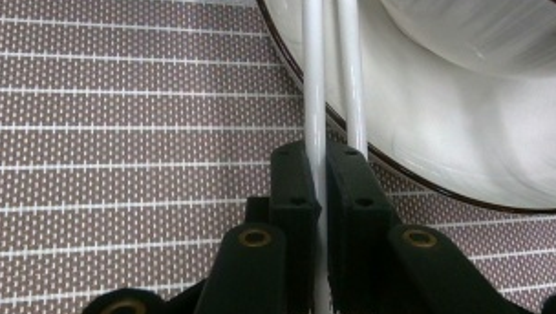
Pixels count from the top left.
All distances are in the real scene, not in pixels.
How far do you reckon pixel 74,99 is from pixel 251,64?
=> 6.2 cm
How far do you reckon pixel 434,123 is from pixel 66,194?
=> 13.5 cm
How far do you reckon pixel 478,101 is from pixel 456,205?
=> 4.7 cm
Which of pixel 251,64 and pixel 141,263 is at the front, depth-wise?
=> pixel 141,263
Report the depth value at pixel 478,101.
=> 16.8 cm
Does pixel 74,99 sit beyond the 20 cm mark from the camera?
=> no
